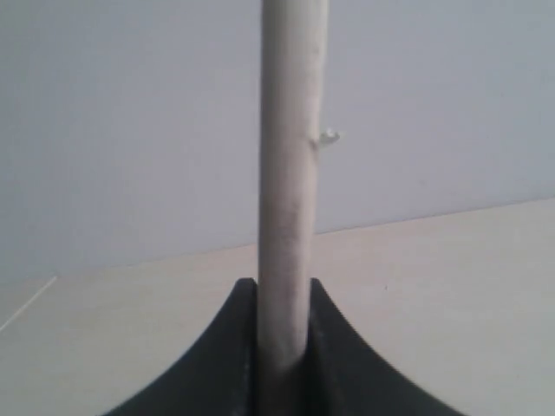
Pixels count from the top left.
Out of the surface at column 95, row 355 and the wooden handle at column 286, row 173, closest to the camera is the wooden handle at column 286, row 173.
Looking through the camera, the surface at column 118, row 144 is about 0.565 meters away.
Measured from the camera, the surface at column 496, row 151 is 0.454 meters away.
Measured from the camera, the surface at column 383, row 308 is 0.392 meters away.
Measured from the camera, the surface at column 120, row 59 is 0.509 meters away.
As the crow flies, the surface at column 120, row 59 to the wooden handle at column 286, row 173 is 0.497 meters.
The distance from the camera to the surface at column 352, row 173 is 0.506 meters.
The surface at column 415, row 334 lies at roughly 0.354 meters from the camera.
